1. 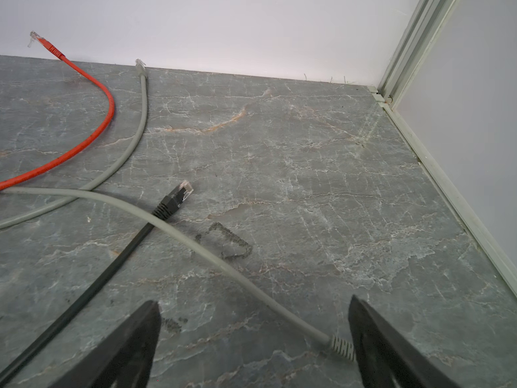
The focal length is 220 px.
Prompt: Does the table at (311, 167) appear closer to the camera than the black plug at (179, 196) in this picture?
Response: no

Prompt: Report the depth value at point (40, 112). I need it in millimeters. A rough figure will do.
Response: 262mm

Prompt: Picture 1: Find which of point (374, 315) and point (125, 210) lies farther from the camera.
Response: point (125, 210)

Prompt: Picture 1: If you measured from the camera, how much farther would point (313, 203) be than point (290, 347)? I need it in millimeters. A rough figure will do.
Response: 74mm

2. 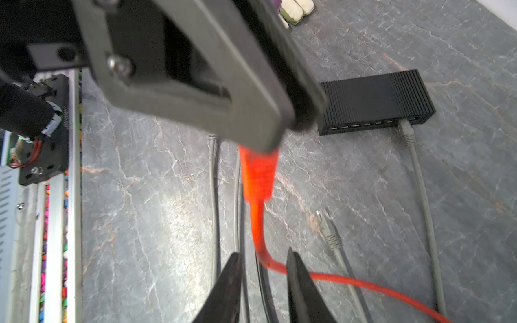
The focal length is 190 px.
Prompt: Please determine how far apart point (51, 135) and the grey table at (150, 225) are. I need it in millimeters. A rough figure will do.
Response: 237mm

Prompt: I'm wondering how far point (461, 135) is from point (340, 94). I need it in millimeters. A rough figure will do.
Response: 164mm

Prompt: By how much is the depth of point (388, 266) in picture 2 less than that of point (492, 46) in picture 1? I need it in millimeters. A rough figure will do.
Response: 51mm

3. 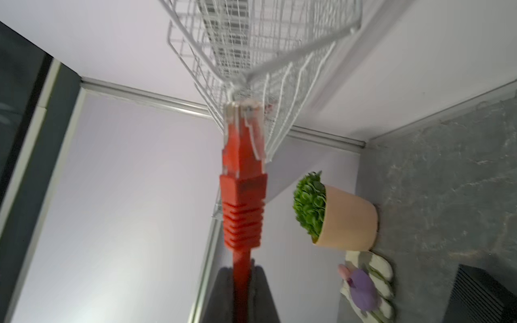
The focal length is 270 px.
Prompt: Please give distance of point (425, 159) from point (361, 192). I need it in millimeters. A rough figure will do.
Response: 281mm

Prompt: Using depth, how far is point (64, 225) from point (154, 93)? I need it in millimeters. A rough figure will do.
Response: 493mm

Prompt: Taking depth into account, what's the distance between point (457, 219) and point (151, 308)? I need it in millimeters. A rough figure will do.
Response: 801mm

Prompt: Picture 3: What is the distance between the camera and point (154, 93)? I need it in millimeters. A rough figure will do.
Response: 877mm

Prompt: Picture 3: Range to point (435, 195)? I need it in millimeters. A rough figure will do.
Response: 474mm

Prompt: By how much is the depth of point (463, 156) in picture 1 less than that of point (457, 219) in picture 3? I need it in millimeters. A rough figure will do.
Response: 115mm

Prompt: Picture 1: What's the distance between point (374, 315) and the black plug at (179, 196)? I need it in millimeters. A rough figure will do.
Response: 164mm

